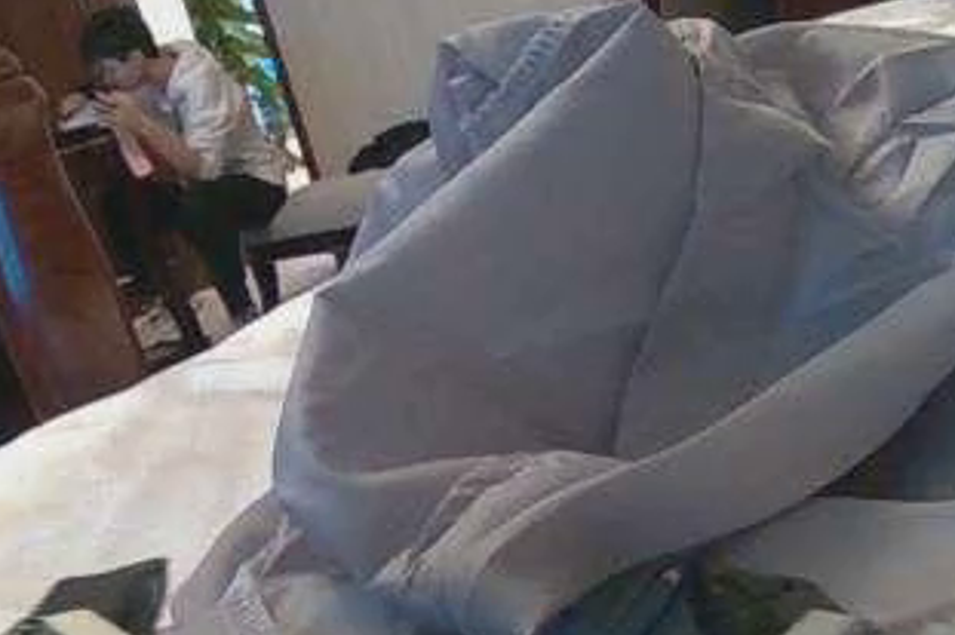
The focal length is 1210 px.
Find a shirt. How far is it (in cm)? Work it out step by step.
Location: (207, 102)
Edge pixels: (167, 44), (249, 174)
Size in pixels = √((249 − 167)² + (174 − 44)²) = 154 px
Physical size ≈ 48.7 cm
Distance from the camera = focal length × physical size ÷ size in pixels = 1210 × 48.7 ÷ 154 = 382.6 cm
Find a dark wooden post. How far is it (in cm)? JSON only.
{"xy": [56, 302], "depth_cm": 92.2}
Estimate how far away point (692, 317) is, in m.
0.294
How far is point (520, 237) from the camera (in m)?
0.289
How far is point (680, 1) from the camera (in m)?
2.997
